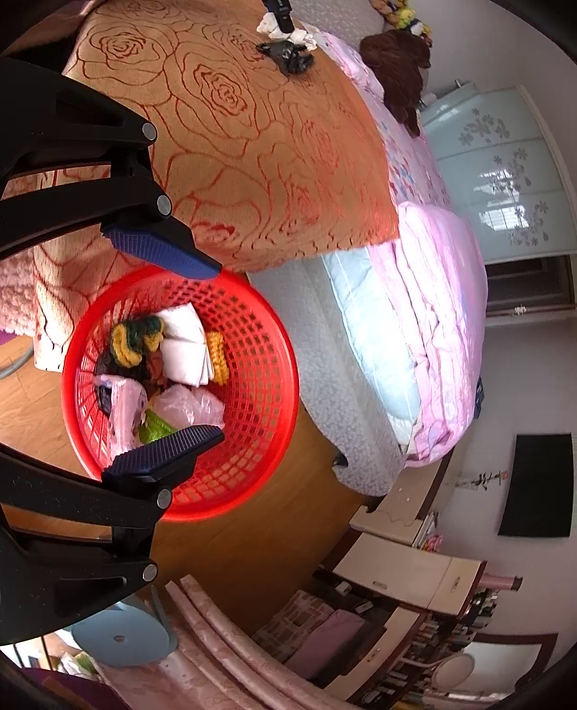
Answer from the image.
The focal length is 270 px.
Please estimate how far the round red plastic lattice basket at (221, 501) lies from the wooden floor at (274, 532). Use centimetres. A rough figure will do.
Around 92cm

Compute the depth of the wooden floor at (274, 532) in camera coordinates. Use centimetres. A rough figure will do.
Around 91cm

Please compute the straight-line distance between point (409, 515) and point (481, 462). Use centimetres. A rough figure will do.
Around 95cm

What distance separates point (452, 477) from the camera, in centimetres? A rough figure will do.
Around 141cm

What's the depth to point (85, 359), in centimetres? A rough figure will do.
Around 16cm

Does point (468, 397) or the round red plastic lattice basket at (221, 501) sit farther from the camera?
Point (468, 397)

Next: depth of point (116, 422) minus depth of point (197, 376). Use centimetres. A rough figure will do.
Around -8cm

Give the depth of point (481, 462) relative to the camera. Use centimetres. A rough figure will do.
Around 155cm

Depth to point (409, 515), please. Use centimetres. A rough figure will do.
Around 113cm

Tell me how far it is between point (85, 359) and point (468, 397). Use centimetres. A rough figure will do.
Around 99cm

